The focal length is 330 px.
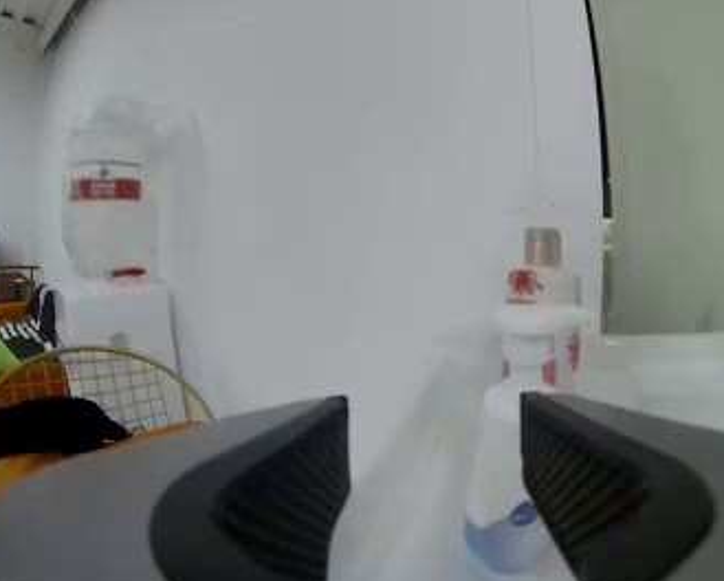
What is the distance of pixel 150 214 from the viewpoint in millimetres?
896

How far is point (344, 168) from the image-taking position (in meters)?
0.584

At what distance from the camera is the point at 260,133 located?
682 millimetres

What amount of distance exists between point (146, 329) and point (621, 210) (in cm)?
116.2

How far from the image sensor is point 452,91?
18.07 inches

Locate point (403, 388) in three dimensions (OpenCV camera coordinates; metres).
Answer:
(0.071, 0.177, 0.591)

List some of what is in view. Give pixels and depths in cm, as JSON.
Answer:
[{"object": "tall pink-and-white bottle", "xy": [538, 267], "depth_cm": 23.8}]

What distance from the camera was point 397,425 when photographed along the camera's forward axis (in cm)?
60.8

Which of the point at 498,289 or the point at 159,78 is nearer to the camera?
the point at 498,289

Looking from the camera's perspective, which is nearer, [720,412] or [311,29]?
[720,412]

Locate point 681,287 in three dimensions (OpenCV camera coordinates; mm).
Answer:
(579, 17, 438)

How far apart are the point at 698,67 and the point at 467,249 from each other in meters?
0.602

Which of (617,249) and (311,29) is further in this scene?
(311,29)

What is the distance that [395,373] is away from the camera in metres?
0.595

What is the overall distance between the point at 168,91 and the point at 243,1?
0.368 metres

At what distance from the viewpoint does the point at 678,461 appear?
37 mm

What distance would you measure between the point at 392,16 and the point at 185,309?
0.878 m

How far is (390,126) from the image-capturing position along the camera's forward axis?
0.525 meters
